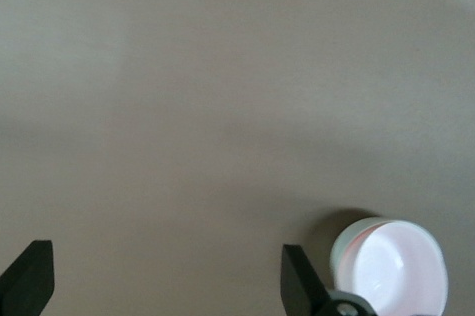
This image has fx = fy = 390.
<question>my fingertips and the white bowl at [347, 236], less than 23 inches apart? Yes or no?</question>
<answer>Yes</answer>
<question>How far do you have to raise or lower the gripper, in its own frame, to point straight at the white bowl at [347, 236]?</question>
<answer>Down by 3.8 inches</answer>
